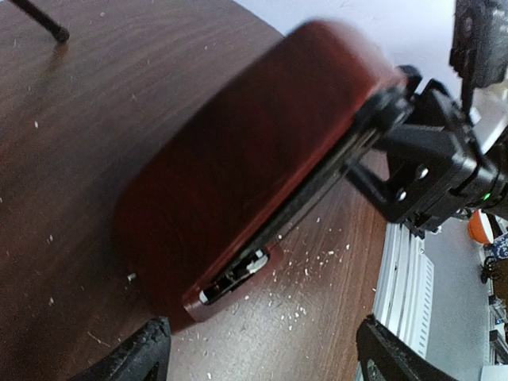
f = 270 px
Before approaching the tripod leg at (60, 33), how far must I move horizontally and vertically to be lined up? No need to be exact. Translate 0.24m to the left and 0.17m up.
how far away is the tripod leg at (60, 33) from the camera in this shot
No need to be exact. About 0.21m.
